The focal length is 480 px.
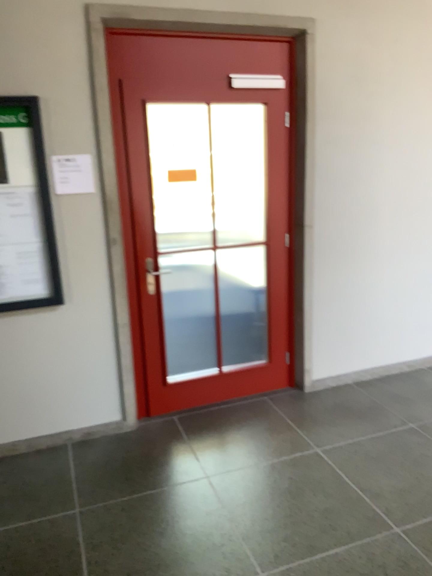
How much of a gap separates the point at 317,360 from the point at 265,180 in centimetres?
137

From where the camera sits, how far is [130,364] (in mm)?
3053

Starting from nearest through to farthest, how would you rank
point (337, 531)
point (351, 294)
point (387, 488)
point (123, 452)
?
1. point (337, 531)
2. point (387, 488)
3. point (123, 452)
4. point (351, 294)

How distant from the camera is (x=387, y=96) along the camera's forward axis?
331 centimetres

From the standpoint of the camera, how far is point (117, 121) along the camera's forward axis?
9.03ft

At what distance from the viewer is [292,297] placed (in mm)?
3457

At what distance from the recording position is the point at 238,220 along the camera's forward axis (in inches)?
126

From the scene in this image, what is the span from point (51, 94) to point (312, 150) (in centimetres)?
164

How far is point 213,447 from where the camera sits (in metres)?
2.84

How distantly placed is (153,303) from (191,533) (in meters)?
1.38

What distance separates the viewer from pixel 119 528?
2.24 meters

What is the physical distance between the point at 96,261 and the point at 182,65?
1258 millimetres

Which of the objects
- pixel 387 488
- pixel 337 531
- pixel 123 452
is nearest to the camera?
pixel 337 531

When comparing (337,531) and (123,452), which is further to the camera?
(123,452)

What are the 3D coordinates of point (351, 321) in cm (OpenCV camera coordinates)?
(102, 30, 362)

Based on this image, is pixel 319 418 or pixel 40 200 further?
pixel 319 418

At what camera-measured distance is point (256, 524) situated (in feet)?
7.36

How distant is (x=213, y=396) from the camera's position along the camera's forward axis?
133 inches

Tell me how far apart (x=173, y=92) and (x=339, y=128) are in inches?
45.4

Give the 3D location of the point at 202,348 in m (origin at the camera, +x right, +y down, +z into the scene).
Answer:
(-0.09, 0.46, 3.32)

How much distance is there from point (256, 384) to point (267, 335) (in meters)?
0.37

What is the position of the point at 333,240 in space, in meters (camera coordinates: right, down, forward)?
(0.83, -0.29, 3.42)

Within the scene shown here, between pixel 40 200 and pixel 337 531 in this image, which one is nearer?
pixel 337 531
